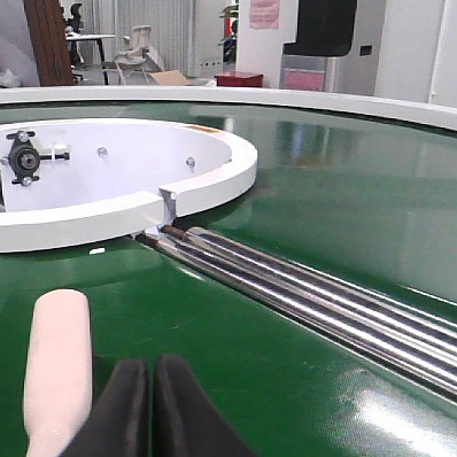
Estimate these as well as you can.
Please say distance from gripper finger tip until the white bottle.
21.0 centimetres.
